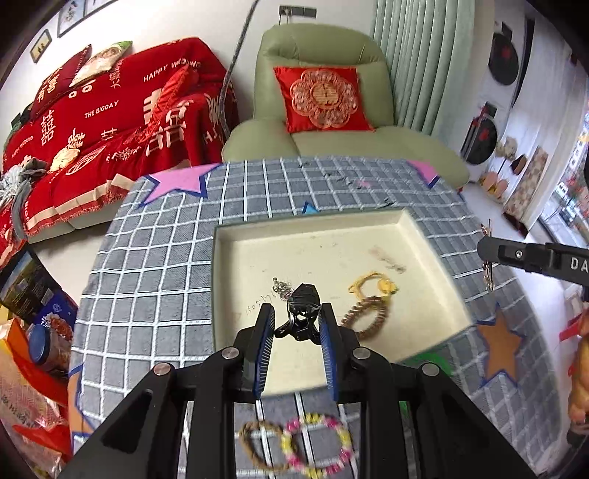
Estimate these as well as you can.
**Question:** If I'm looking through this camera, how far away is the spot at (203, 331) in centimeters? Format: JSON
**Answer:** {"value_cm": 22.8}

**Question:** what is distance of the spot at (395, 350) to the camera
(Unit: centimeters) Format: JSON
**Answer:** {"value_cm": 22.0}

**Question:** The spot at (256, 362) is how far from the camera in centimeters? Format: JSON
**Answer:** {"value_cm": 7.2}

